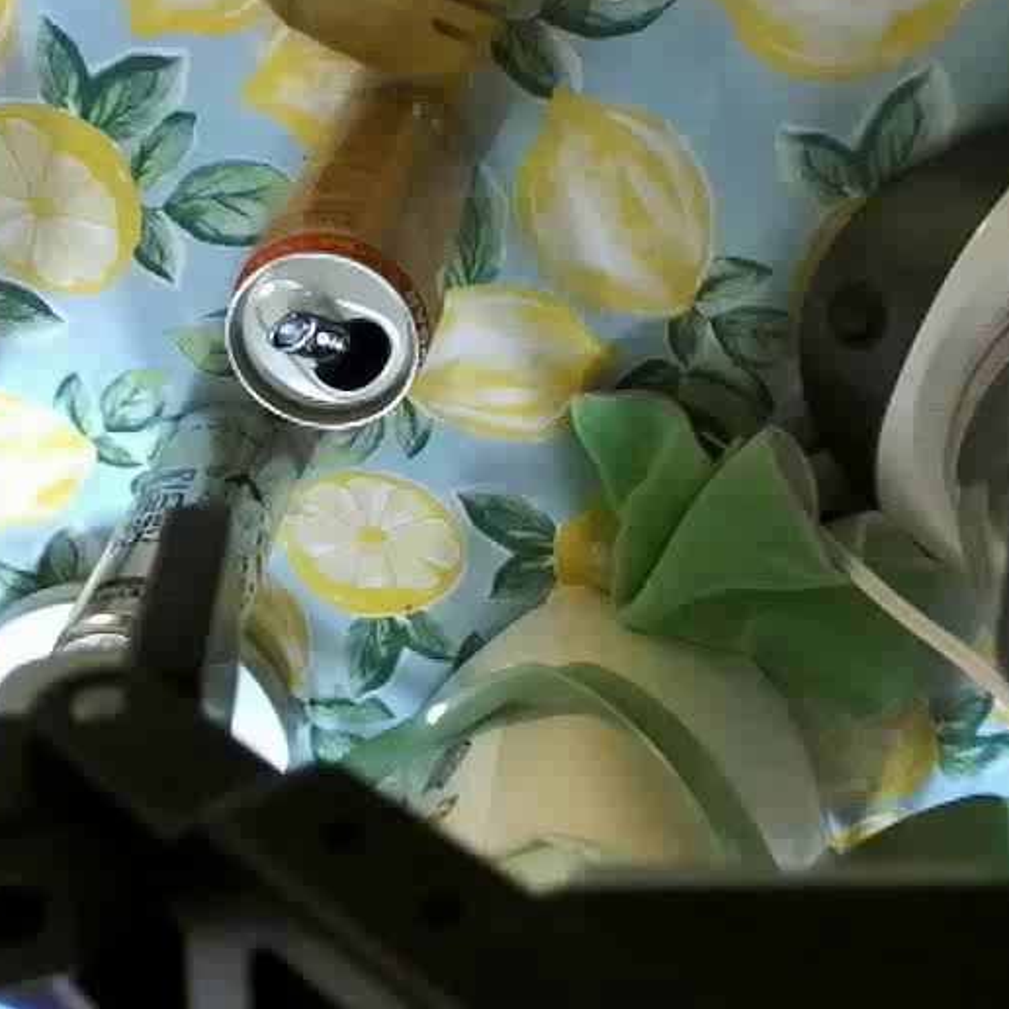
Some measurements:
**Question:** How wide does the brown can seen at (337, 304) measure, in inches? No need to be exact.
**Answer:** ~2 in

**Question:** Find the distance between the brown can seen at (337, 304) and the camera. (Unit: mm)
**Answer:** ~388 mm

